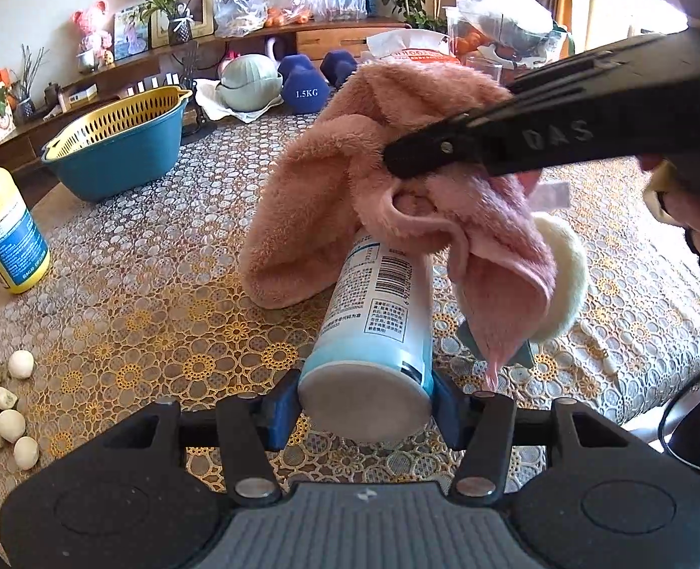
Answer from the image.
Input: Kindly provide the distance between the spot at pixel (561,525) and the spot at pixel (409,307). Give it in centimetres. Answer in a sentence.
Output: A straight line from the spot at pixel (561,525) to the spot at pixel (409,307) would be 10.0 cm long.
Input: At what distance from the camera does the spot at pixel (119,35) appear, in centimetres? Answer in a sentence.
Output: From where the picture was taken, the spot at pixel (119,35) is about 134.9 cm away.
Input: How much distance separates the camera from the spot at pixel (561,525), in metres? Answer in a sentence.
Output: Looking through the camera, the spot at pixel (561,525) is about 0.044 m away.
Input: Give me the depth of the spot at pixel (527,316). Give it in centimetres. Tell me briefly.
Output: The depth of the spot at pixel (527,316) is 14.8 cm.
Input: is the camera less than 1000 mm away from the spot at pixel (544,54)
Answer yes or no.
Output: yes
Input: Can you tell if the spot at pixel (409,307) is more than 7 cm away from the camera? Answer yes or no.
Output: yes
